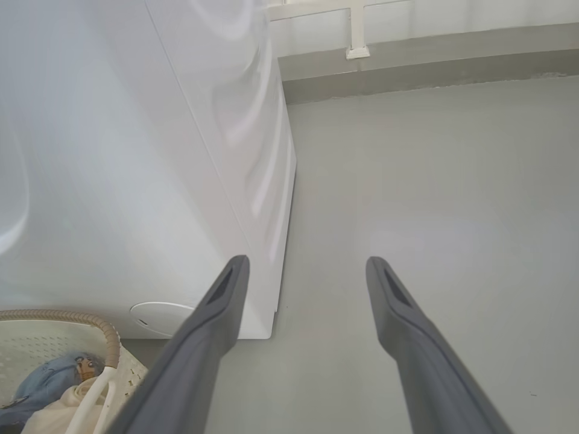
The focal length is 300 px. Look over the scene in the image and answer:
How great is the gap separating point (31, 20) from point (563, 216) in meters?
0.691

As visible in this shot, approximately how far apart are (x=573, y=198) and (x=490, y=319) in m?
0.318

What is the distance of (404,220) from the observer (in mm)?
546

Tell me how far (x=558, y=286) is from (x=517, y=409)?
198 mm

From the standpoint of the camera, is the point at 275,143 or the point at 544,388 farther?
the point at 275,143

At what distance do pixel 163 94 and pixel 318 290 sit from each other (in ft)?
1.182

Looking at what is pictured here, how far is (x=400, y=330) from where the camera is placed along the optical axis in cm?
7.7

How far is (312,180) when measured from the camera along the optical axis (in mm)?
688

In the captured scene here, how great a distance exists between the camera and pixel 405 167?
0.658 metres

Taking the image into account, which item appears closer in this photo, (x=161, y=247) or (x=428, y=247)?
(x=161, y=247)

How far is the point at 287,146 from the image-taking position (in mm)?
640

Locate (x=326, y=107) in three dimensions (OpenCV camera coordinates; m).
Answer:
(0.113, -0.335, 0.935)

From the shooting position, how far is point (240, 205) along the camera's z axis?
12.55 inches

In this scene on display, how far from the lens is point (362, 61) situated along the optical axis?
0.959 metres

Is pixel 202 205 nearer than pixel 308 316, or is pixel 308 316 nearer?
pixel 202 205

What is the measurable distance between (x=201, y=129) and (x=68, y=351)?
38.5cm

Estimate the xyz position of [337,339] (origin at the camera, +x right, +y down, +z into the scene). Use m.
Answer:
(0.068, 0.174, 0.406)

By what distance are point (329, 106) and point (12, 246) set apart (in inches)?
33.28

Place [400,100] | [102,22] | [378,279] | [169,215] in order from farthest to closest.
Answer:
[400,100] > [169,215] > [102,22] > [378,279]

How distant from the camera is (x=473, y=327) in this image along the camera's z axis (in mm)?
381

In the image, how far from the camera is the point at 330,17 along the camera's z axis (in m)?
0.981

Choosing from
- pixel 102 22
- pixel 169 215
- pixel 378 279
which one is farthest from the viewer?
pixel 169 215

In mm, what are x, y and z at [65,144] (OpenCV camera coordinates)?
(-147, -47, 199)
